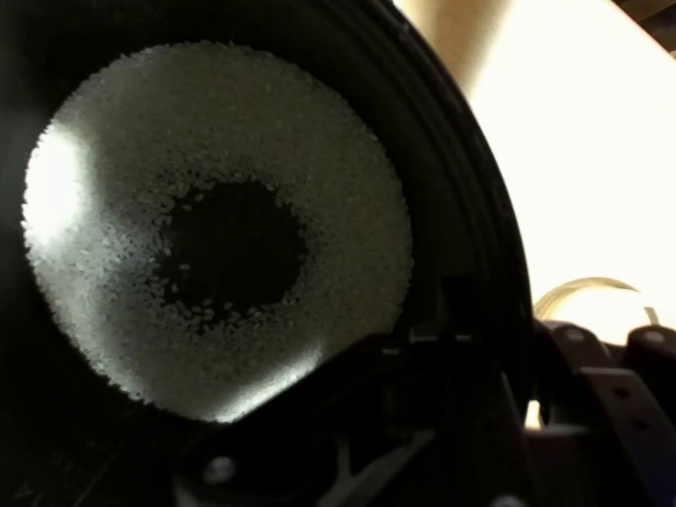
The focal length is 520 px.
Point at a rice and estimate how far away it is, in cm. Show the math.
Location: (201, 117)
Edge pixels: (52, 311), (367, 128)
Span in the image = √((367 − 52)² + (311 − 128)²) = 364 px
Real span ≈ 15.0 cm
Depth = focal length × real span / span in the image = 520 × 15.0 / 364 = 21.4 cm
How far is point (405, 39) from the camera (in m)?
0.116
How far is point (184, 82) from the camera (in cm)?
19.3
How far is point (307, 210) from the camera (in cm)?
20.8
